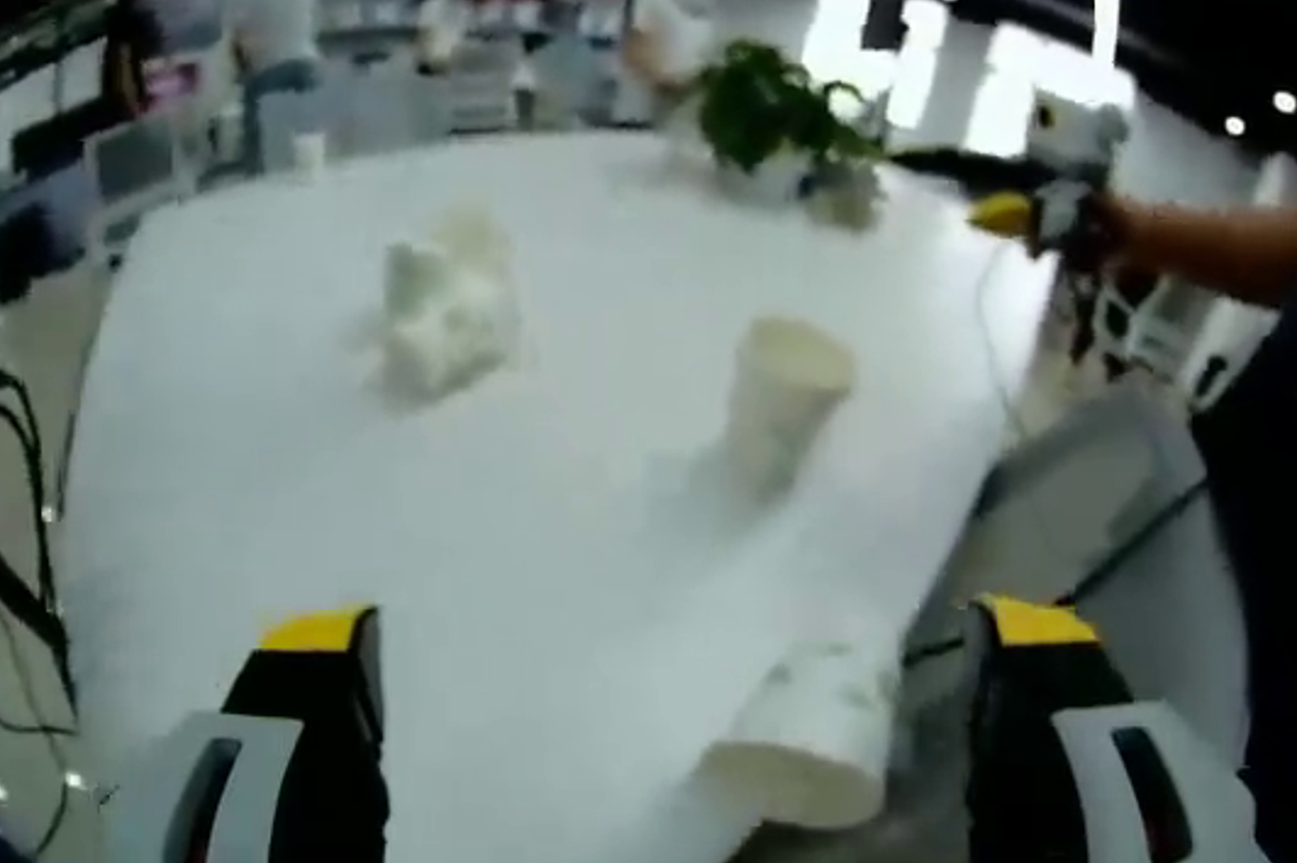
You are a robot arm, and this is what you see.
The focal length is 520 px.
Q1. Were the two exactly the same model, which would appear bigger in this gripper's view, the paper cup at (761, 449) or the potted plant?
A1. the paper cup

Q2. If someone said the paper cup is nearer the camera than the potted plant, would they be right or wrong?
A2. right

